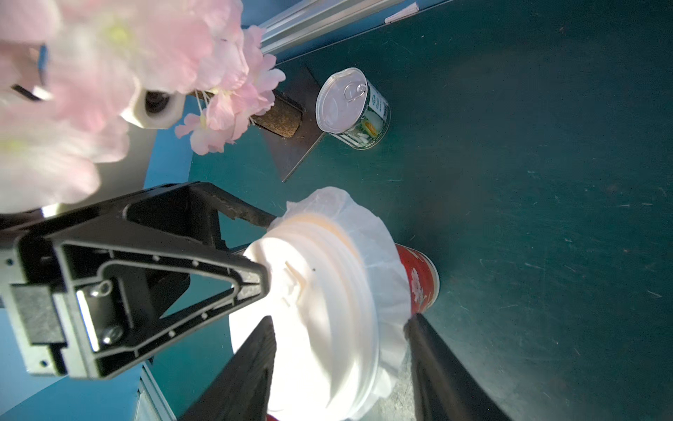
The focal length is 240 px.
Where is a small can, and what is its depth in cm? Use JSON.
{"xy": [351, 107], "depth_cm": 27.4}
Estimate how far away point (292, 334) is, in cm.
11.3
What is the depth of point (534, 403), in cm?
19.2
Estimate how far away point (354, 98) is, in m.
0.273
